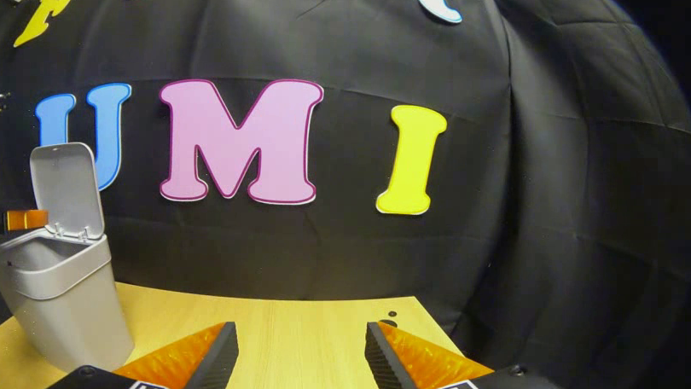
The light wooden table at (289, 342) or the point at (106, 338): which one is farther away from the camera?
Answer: The farther one is the light wooden table at (289, 342).
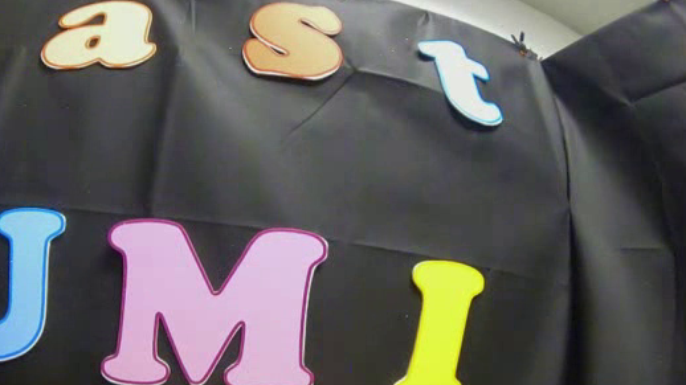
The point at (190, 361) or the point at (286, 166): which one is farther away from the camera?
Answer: The farther one is the point at (286, 166).
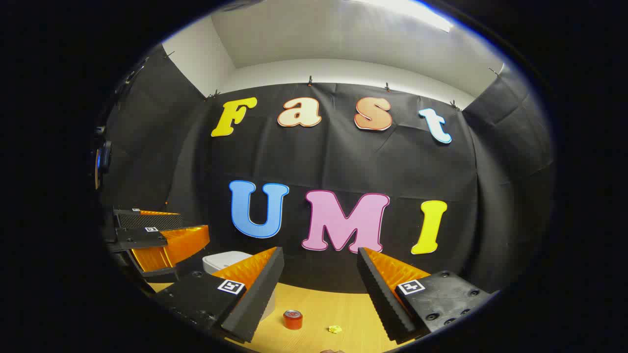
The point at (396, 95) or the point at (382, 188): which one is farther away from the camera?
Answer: The farther one is the point at (396, 95).
